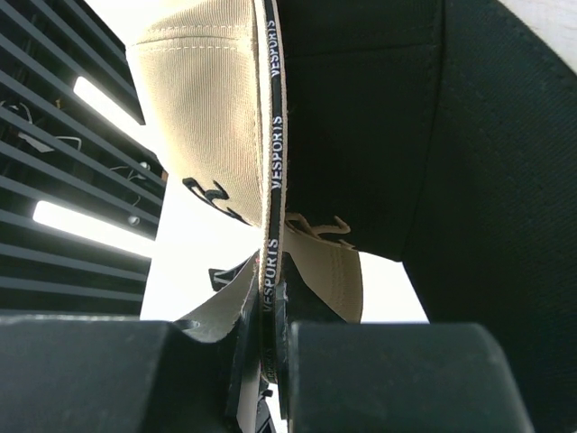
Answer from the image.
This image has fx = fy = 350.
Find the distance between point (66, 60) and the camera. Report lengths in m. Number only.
1.949
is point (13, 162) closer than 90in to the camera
Yes
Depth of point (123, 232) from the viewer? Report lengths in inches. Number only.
97.9
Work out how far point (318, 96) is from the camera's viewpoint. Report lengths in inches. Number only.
5.5
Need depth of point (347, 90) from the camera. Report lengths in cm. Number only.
13.5
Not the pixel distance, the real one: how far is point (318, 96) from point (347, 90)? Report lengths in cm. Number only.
1.2
